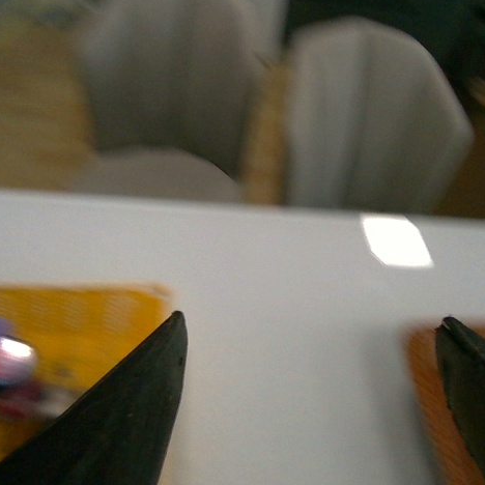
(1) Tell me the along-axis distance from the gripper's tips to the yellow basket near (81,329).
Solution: The gripper's remaining advance to be level with the yellow basket near (81,329) is 25.5 cm.
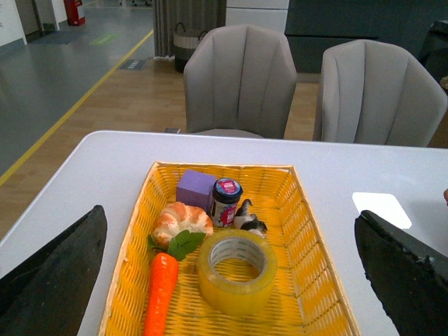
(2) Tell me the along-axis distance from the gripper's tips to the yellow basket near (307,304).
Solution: The gripper's remaining advance to be level with the yellow basket near (307,304) is 18.1 cm.
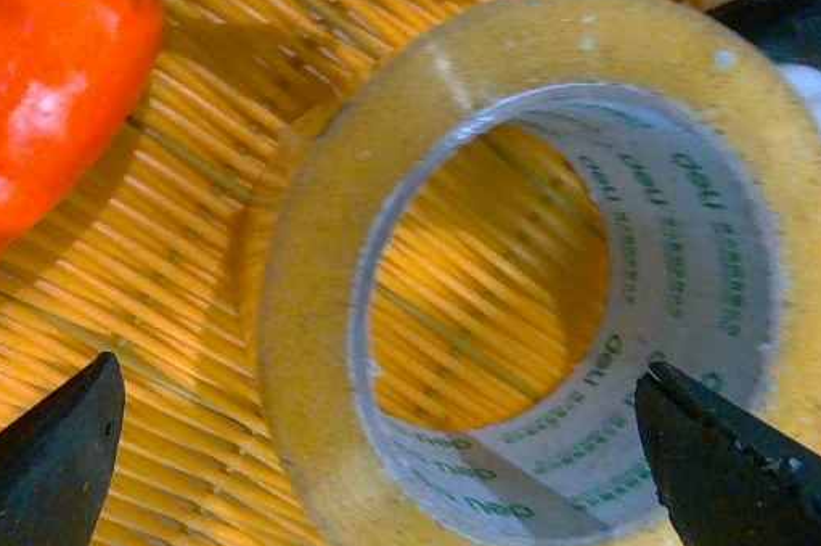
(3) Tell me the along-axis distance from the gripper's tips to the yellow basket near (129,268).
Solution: The gripper's remaining advance to be level with the yellow basket near (129,268) is 4.2 cm.
